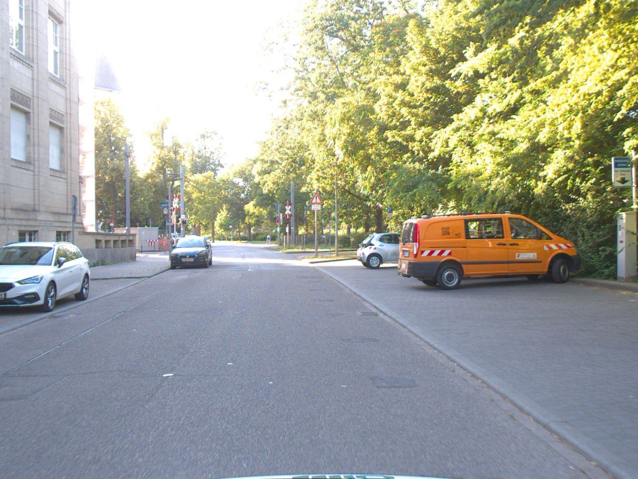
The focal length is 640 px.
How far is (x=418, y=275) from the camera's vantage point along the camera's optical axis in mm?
17740

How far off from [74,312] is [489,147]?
1329 cm

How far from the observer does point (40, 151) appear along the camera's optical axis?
24126 millimetres

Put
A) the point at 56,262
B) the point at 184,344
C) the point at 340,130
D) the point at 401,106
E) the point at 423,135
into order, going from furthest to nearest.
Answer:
1. the point at 340,130
2. the point at 401,106
3. the point at 423,135
4. the point at 56,262
5. the point at 184,344

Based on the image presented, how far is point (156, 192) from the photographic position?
3042 inches

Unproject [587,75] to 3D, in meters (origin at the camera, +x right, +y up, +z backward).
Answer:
(6.18, 3.59, -14.89)

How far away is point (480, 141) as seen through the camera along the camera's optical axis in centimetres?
2149

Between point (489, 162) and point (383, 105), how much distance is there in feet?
35.7

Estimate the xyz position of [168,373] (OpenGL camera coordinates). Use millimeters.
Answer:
(-1722, -1463, -7364)

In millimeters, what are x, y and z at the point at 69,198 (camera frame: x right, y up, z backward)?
(-10641, 1675, -27316)

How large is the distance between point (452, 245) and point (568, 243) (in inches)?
123

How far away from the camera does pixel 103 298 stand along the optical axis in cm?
1728

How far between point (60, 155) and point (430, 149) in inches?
610

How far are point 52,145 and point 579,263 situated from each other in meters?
20.4

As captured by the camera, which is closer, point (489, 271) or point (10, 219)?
point (489, 271)

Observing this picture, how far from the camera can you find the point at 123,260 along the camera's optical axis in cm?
3484

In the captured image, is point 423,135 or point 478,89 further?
point 423,135

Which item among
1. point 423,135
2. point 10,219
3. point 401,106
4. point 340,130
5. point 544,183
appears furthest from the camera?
point 340,130

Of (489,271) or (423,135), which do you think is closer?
(489,271)

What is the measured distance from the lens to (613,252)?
58.9 feet

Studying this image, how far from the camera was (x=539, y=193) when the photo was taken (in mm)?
18530

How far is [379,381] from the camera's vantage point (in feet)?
22.9

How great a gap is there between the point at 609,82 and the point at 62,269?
13.6m
